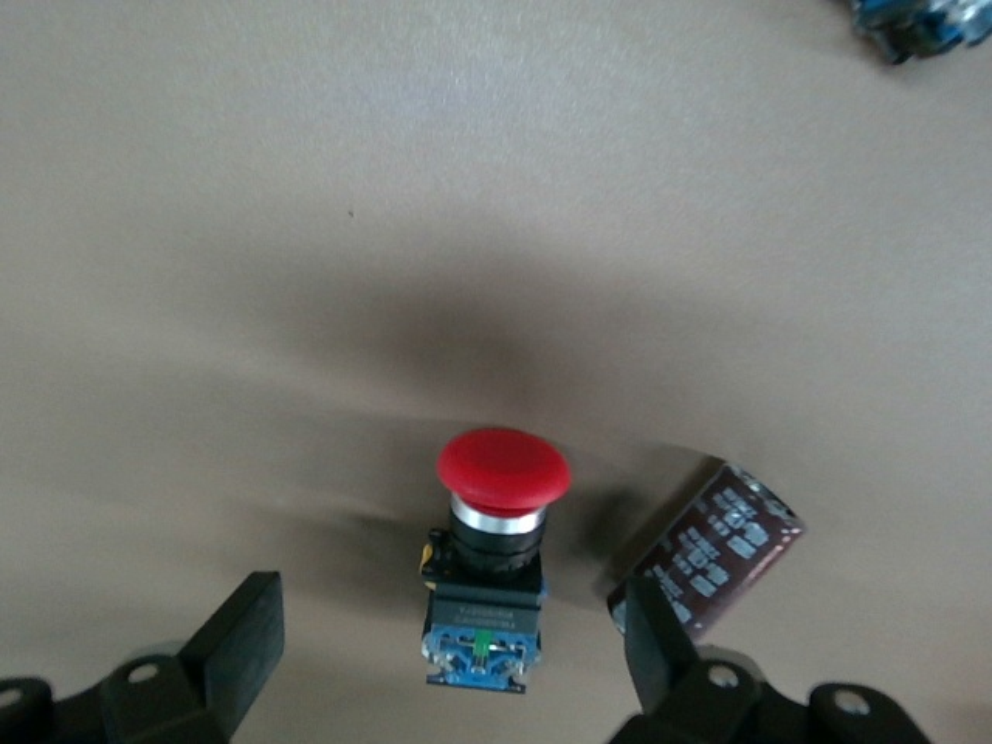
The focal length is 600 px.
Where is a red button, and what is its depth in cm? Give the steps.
Position in the image: (504, 471)
Edge pixels: (443, 452), (565, 492)
Size in pixels = √((565 − 443)² + (492 − 452)²) = 128 px
Physical size ≈ 3.6 cm
Distance from the camera = focal length × physical size / size in pixels = 600 × 3.6 / 128 = 16.9 cm
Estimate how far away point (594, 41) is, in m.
0.158
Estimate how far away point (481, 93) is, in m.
0.162
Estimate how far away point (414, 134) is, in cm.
16.5
